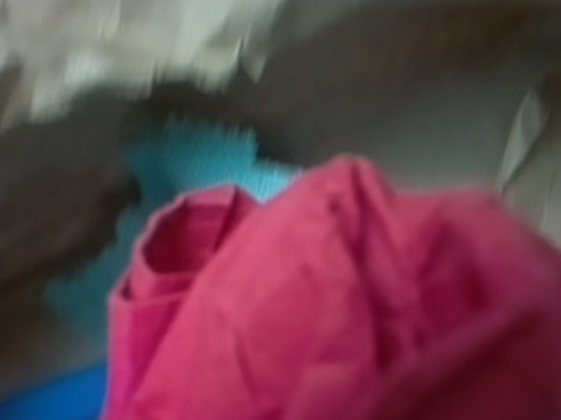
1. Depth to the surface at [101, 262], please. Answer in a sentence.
The surface at [101, 262] appears at a camera distance of 20.5 cm.
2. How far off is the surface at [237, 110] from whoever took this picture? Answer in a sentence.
The surface at [237, 110] appears at a camera distance of 20.1 cm.
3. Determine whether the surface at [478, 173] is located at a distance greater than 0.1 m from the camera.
Yes
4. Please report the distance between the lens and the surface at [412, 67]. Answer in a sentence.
Looking through the camera, the surface at [412, 67] is about 20.6 cm away.
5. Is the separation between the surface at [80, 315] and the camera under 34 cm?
Yes
